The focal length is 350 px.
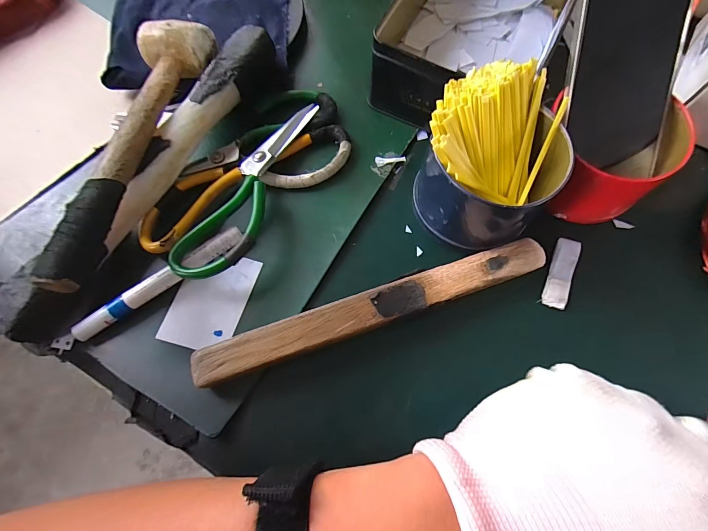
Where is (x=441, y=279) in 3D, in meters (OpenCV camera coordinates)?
(0.067, 0.011, 0.270)

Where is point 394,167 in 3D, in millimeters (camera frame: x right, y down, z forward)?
(38, -91, 327)

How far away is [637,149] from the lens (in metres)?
0.294

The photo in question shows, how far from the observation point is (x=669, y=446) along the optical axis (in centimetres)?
12.4

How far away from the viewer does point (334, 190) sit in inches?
12.44

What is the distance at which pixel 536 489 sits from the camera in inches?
5.16

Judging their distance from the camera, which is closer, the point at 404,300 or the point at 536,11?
the point at 404,300

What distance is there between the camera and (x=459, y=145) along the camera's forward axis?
24.9 cm

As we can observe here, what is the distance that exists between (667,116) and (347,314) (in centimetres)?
29.8

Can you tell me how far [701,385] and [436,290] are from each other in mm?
210

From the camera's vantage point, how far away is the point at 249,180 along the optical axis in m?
0.300

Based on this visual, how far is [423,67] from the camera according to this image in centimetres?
28.2

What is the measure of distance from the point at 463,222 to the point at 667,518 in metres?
0.206

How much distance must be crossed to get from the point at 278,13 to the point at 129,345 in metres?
0.366

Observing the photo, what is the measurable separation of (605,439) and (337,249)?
0.699ft

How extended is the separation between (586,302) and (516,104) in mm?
164

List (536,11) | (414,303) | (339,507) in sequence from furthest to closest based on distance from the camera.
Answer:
(536,11)
(414,303)
(339,507)

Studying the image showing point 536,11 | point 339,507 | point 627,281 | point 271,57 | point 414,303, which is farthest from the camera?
point 536,11

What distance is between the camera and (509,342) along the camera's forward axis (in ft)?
0.919

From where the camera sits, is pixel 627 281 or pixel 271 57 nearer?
pixel 627 281

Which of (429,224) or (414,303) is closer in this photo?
(414,303)

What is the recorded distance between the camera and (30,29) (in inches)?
16.87

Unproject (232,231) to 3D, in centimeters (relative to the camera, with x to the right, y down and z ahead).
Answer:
(-10.2, -2.8, 29.5)
